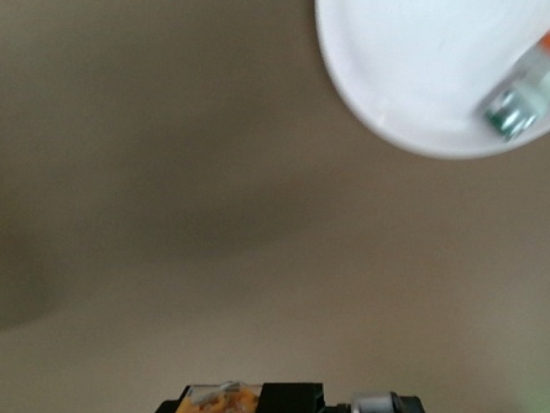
**What distance is the spot at pixel (477, 283) from the camera at? Spell it out.**
three hundred seventy-nine millimetres

**What is the depth value of the spot at pixel (470, 110)? Spell it out.**
three hundred three millimetres

**The spot at pixel (376, 80) — depth? Spell it out.**
two hundred ninety-five millimetres

**camera to the spot at pixel (324, 85) distance pls
Spell it out.**
three hundred four millimetres

**Compute the norm of the vector from the spot at pixel (376, 80) to the spot at pixel (37, 20). Spell it out.**
two hundred one millimetres

**From this vantage point, how far off is the spot at pixel (356, 299)? Spell it out.**
three hundred ninety-six millimetres

**What's farther from the viewpoint: the spot at pixel (276, 360) or the spot at pixel (37, 20)?**
the spot at pixel (276, 360)

